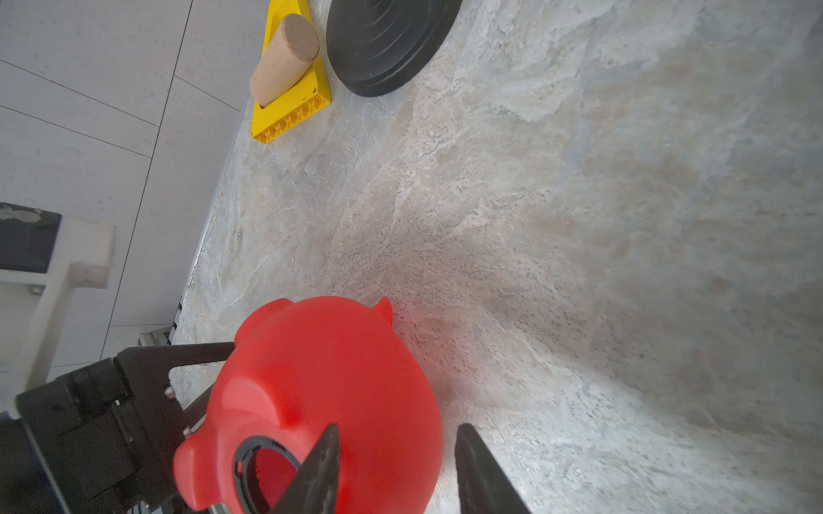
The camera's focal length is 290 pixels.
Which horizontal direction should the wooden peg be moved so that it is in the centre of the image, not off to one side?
Right
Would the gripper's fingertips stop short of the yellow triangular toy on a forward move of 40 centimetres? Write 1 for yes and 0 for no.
0
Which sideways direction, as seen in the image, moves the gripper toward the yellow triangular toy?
Left
